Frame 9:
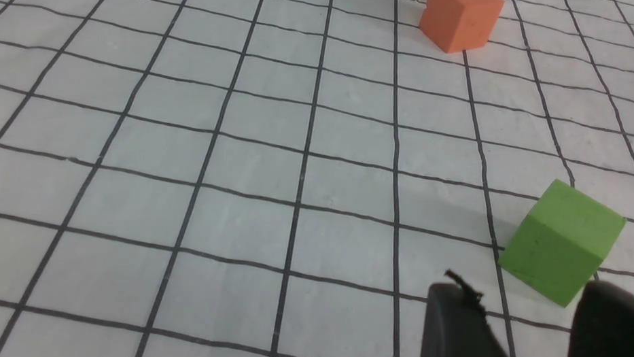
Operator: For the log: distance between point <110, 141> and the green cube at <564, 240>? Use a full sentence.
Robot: Point <110, 141> and the green cube at <564, 240> are 21.6 cm apart.
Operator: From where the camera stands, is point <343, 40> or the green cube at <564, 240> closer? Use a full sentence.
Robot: In the comparison between point <343, 40> and the green cube at <564, 240>, the closer to the camera is the green cube at <564, 240>.
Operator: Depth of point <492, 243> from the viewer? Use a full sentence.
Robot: Point <492, 243> has a depth from the camera of 30.6 cm.
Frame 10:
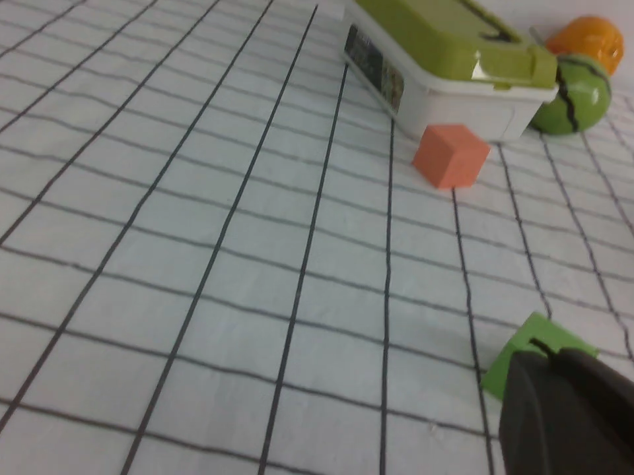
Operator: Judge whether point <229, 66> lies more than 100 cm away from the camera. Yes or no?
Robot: No
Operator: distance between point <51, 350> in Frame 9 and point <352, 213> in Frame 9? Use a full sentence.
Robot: Measured in 3D, the distance from point <51, 350> in Frame 9 to point <352, 213> in Frame 9 is 14.7 cm.
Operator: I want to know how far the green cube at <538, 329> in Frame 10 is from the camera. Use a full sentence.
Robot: The photo places the green cube at <538, 329> in Frame 10 at a depth of 29.1 cm.
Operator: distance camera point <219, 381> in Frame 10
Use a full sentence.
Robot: The estimated depth of point <219, 381> in Frame 10 from the camera is 26.2 cm.
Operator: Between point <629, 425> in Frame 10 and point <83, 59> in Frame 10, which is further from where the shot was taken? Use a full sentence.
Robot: For point <83, 59> in Frame 10 versus point <629, 425> in Frame 10, the deeper object is point <83, 59> in Frame 10.
